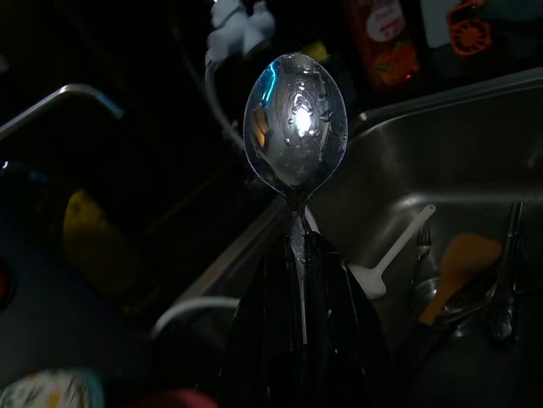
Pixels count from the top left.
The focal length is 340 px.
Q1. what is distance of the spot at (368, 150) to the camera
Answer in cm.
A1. The spot at (368, 150) sits about 64.8cm away.

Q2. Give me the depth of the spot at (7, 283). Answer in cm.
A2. The depth is 23.5cm.

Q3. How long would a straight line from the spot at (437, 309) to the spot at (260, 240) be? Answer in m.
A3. My estimate is 0.274m.

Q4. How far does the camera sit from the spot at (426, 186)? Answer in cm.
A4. It's roughly 67.1cm from the lens.

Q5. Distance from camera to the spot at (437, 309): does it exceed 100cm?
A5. no

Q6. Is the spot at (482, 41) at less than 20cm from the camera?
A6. no

